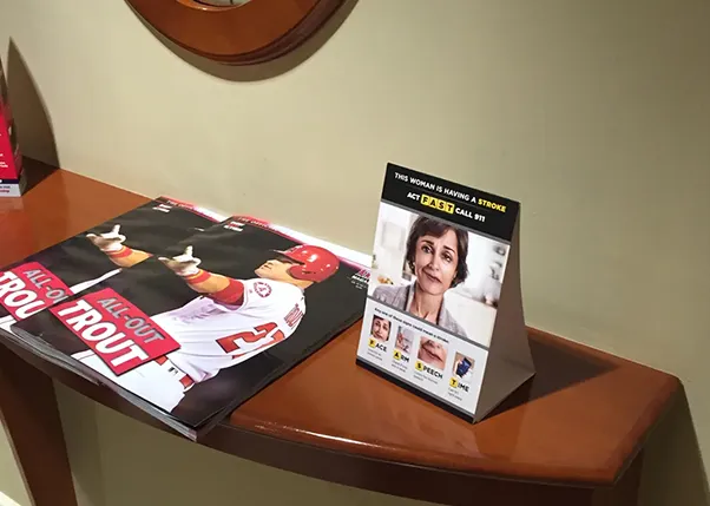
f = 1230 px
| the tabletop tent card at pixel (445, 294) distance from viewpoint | 42.1 inches |
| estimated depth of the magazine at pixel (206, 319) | 46.8 inches |
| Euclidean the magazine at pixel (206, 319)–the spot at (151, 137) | 13.2 inches |
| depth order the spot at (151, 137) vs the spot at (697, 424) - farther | the spot at (151, 137) |
